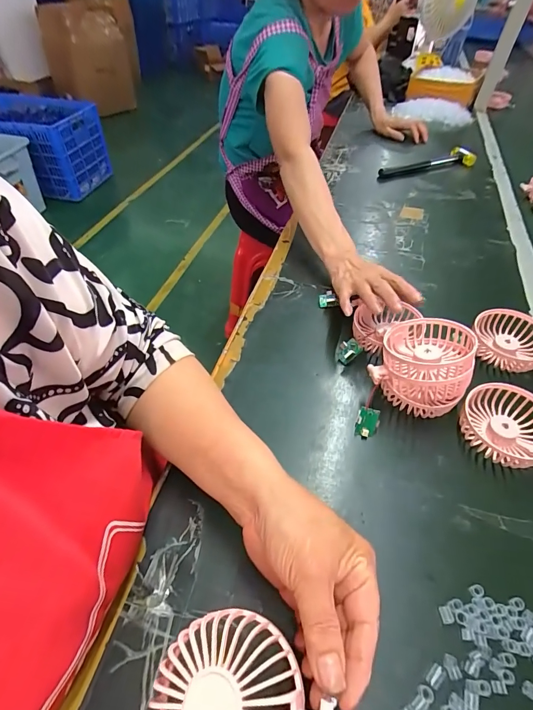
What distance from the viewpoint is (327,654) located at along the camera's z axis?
21.1 cm

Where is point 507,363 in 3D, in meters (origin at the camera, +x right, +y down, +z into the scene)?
(0.290, 0.010, 0.433)

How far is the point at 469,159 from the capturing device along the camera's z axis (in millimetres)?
809

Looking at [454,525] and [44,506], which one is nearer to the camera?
[44,506]

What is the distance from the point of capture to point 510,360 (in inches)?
16.87

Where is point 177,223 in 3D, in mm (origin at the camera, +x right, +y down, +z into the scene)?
(-468, -694, 1905)

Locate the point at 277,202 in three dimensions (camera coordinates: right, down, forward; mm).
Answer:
(29, -396, 936)

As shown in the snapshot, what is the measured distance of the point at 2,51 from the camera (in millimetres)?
1961

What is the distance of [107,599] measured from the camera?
0.261m

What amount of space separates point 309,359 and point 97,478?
285 millimetres

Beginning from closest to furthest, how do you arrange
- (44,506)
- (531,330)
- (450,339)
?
(44,506), (450,339), (531,330)

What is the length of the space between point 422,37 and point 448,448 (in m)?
1.650

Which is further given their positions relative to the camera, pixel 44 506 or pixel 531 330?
pixel 531 330

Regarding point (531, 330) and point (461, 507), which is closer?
point (461, 507)

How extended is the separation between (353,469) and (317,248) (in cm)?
34.8

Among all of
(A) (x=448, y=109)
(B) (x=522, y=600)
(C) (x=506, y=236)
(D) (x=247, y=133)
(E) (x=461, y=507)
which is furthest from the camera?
(A) (x=448, y=109)

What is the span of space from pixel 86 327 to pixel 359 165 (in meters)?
0.831

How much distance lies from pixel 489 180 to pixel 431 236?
0.838ft

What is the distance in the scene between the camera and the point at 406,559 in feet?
1.037

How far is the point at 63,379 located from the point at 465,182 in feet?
2.884

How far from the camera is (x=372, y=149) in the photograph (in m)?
0.896

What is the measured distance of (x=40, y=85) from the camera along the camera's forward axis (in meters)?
2.083

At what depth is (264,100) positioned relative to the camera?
2.193 feet
